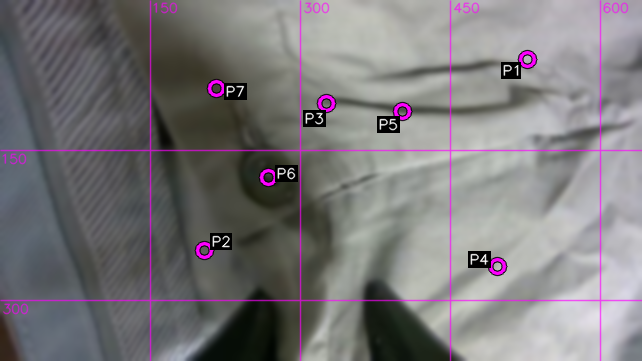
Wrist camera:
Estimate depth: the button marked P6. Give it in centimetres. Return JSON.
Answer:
{"answer_cm": 9.2}
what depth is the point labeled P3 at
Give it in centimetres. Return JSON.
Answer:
{"answer_cm": 9.8}
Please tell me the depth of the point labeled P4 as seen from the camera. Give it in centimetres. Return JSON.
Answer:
{"answer_cm": 13.3}
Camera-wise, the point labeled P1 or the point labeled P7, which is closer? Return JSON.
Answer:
{"answer": "point labeled P7"}
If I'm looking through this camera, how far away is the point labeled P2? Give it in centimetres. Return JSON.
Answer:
{"answer_cm": 9.1}
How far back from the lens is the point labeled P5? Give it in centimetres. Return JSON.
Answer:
{"answer_cm": 11.1}
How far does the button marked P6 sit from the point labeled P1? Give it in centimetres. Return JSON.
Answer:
{"answer_cm": 12.2}
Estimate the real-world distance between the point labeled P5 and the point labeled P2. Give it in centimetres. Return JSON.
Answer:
{"answer_cm": 7.6}
